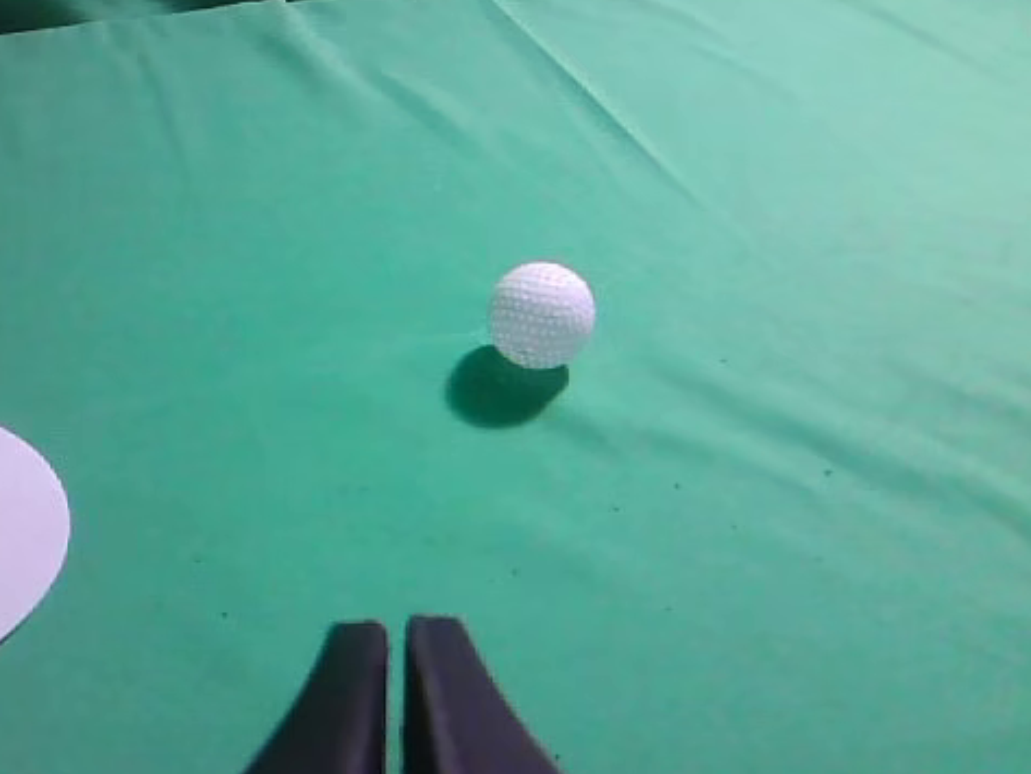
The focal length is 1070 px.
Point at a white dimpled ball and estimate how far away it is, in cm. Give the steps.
Pixel: (543, 301)
Opposite edges: (541, 262), (541, 367)
Size in pixels = 367 - 262 = 105 px
Physical size ≈ 3.8 cm
Depth = focal length × physical size / size in pixels = 1070 × 3.8 / 105 = 38.7 cm
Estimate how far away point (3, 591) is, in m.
0.326
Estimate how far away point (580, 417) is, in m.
0.390
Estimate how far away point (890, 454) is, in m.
0.376
